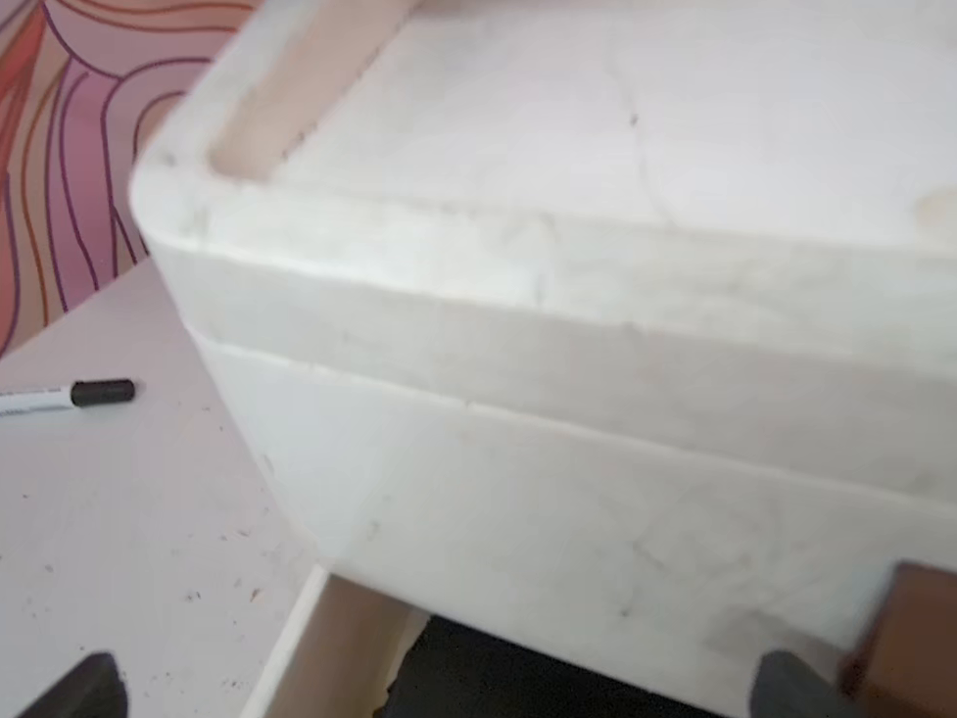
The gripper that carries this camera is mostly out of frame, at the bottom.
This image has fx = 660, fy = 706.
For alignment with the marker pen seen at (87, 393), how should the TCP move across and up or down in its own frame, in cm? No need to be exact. To line the gripper up with the marker pen seen at (87, 393) in its own frame, it should move 24 centimeters to the left and 15 centimeters down.
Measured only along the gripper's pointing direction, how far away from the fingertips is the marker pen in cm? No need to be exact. Ignoring sideways offset, the marker pen is ahead of the fingertips along the approach axis by 31 centimeters.
